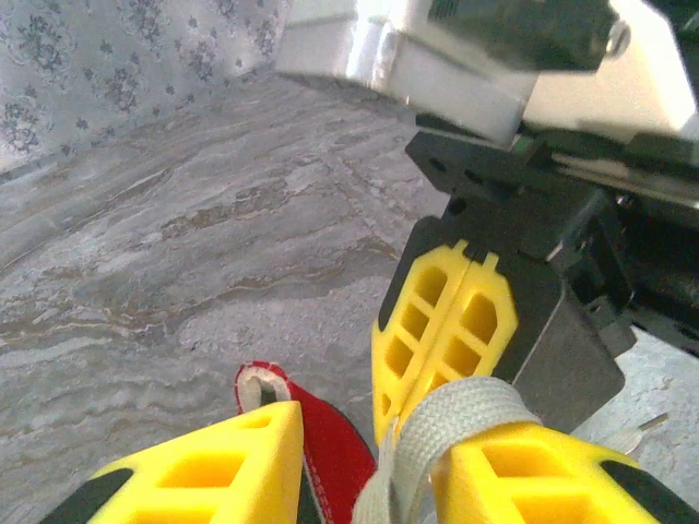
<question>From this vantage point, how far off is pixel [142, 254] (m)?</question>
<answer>0.34 m</answer>
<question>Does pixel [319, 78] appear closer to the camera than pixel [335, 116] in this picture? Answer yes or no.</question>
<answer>yes</answer>
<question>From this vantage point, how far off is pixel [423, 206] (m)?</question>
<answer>0.38 m</answer>
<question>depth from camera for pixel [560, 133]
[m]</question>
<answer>0.11 m</answer>
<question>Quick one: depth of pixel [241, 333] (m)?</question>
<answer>0.28 m</answer>
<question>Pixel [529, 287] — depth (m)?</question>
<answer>0.10 m</answer>
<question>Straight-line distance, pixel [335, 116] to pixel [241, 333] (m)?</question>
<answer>0.32 m</answer>
